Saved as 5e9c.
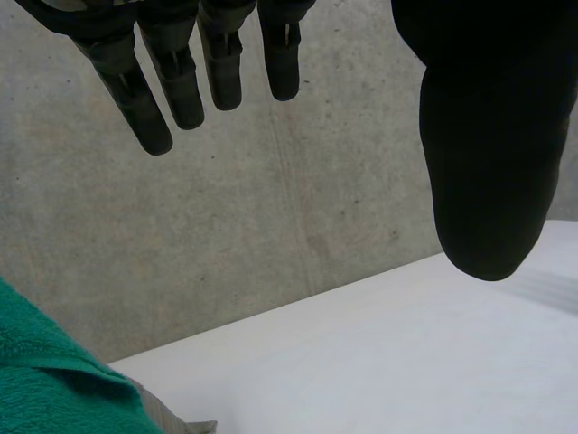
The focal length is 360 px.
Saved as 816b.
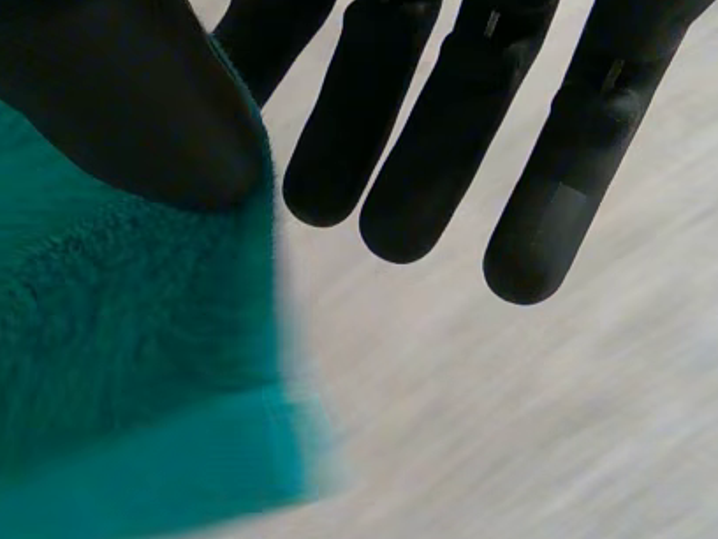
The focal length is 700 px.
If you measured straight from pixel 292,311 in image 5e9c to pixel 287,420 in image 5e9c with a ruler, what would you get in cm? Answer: 29.3cm
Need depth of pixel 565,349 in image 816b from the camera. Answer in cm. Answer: 61.2cm
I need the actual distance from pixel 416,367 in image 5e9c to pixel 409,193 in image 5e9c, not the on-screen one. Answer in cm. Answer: 45.1cm
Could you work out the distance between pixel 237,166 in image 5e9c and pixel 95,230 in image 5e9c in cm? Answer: 27.1cm
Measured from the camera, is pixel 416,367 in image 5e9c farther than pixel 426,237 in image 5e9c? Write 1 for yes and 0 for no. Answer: 0
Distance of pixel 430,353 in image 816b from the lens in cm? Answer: 58.7cm
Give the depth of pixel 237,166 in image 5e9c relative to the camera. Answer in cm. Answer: 67.1cm
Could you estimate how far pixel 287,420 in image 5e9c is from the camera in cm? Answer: 39.3cm
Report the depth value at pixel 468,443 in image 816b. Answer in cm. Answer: 59.9cm
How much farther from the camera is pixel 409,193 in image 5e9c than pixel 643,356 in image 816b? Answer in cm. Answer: 16.5cm
